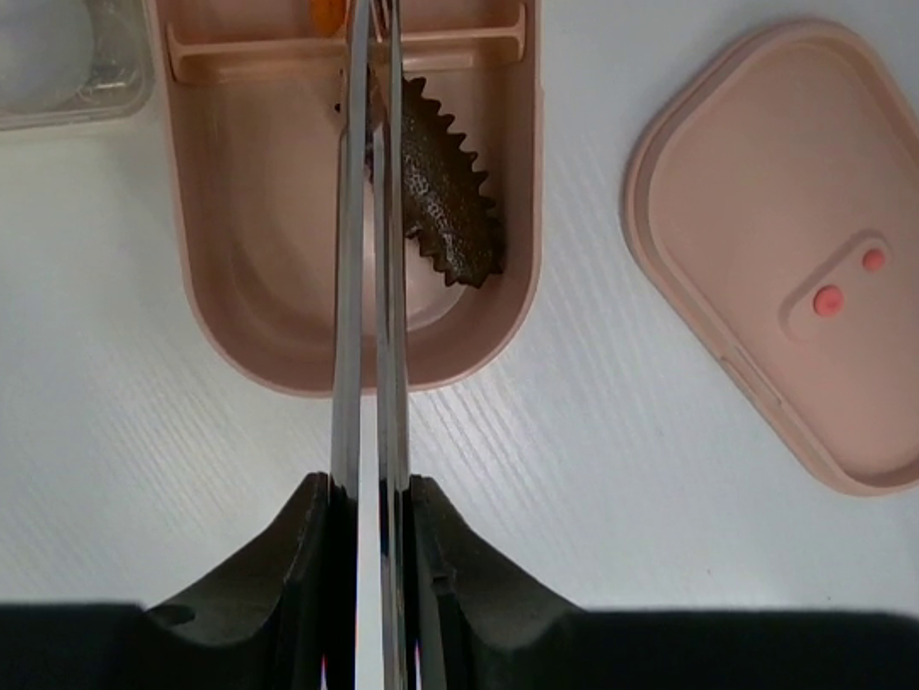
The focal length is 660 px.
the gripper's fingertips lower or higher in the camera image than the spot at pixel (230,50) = Lower.
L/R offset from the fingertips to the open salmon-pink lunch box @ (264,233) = 38 mm left.
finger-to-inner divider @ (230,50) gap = 131 mm.
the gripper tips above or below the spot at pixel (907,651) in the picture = Above.
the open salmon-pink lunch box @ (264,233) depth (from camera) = 217 mm.
